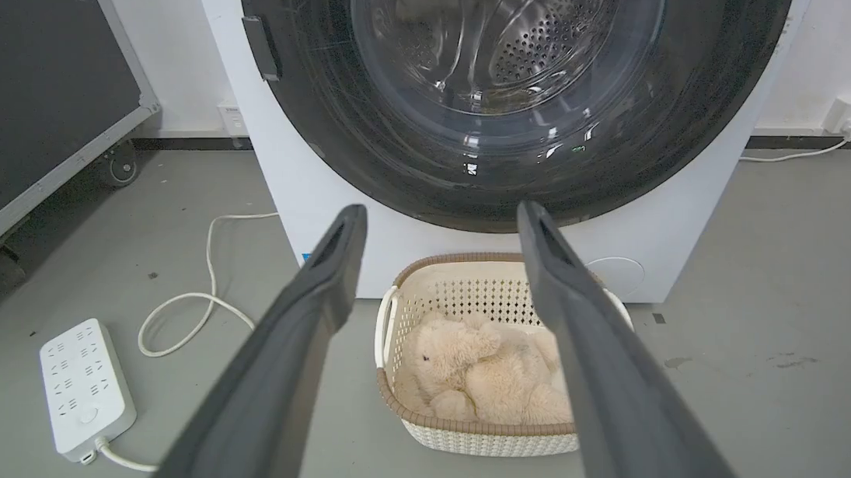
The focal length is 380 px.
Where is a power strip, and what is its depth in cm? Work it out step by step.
Location: (92, 409)
Edges: (48, 405), (123, 379)
Size in pixels = √((123 − 48)² + (405 − 379)²) = 79 px
Real size ≈ 11.4 cm
Distance = focal length × real size / size in pixels = 380 × 11.4 / 79 = 54.8 cm
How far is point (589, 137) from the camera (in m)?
0.428
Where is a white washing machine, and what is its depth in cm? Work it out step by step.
Location: (503, 63)
Edges: (242, 112), (760, 112)
Size in pixels = 760 − 242 = 518 px
Real size ≈ 59.3 cm
Distance = focal length × real size / size in pixels = 380 × 59.3 / 518 = 43.5 cm
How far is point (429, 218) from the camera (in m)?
0.480
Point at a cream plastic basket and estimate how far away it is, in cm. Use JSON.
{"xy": [454, 284], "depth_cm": 58.6}
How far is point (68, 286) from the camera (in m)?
0.753
